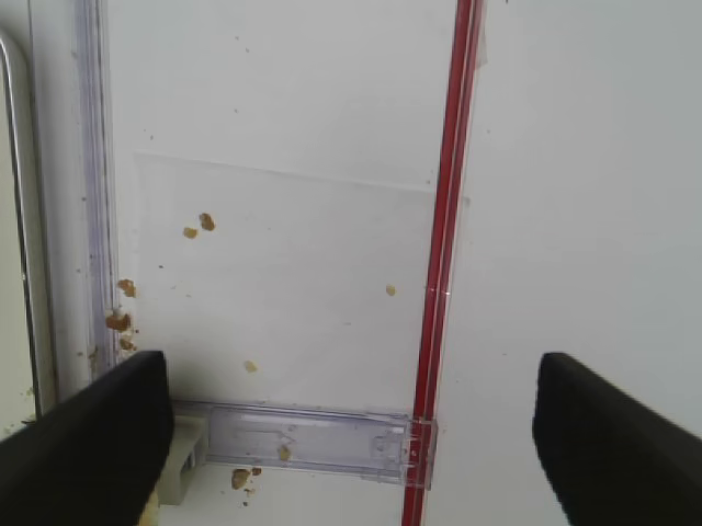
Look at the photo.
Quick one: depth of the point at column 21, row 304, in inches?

10.6 inches

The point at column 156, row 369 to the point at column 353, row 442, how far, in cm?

19.4 centimetres

